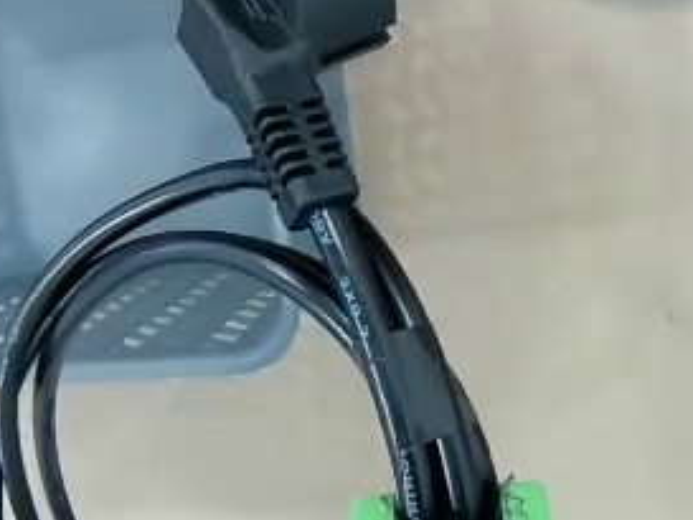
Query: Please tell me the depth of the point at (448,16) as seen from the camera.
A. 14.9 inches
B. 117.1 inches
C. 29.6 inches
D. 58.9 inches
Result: A
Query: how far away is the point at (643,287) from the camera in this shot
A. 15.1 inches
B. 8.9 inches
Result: A
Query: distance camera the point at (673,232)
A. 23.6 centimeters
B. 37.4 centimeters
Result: B
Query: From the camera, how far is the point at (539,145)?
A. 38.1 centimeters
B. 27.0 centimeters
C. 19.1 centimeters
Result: A
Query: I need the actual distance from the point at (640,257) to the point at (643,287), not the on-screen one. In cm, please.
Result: 1.4 centimeters
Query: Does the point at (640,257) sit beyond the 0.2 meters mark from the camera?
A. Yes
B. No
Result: A
